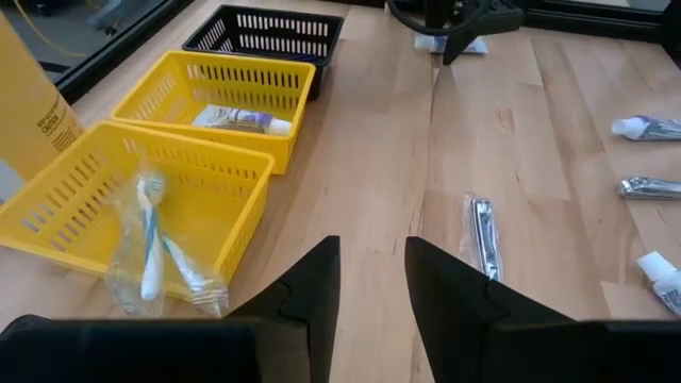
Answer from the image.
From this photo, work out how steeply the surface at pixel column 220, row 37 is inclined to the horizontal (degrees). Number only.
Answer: 81
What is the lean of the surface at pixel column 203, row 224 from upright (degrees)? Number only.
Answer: 89
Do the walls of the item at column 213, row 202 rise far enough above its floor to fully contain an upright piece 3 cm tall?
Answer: yes
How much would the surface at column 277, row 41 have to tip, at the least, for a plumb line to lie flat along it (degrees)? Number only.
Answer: 14
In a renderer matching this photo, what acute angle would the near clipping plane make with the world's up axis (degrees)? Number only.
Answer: 50
